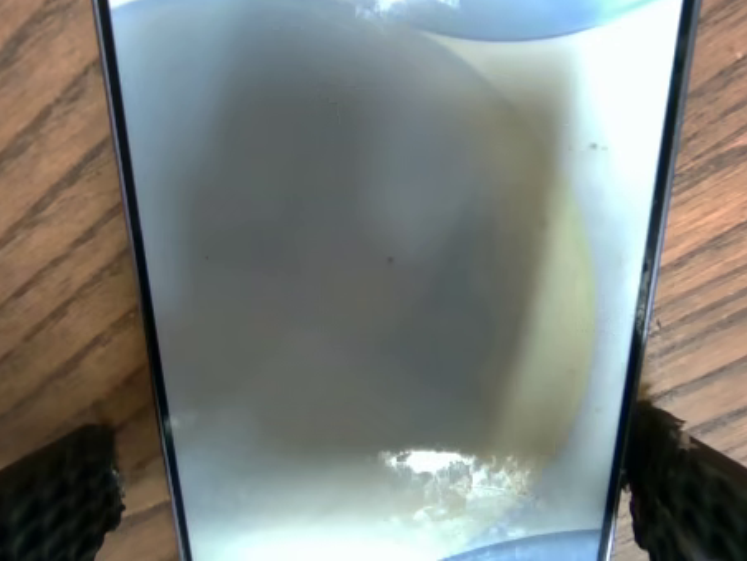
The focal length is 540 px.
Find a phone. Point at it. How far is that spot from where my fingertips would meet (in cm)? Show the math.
Where the fingertips would meet: pixel (352, 454), depth ≈ 9.5 cm
Phone: pixel (399, 124), depth ≈ 7.8 cm
Ahead = object depth - fingertip depth = 7.8 - 9.5 = -1.7 cm
Right of the fingertips ≈ 0.7 cm
Down from the fingertips ≈ -5.4 cm
Distance = √(ahead² + right² + down²) = √((-1.7)² + 0.7² + (-5.4)²) = 5.7 cm
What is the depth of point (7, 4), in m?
0.07
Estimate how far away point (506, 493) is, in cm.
9.8
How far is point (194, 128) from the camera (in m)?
0.08
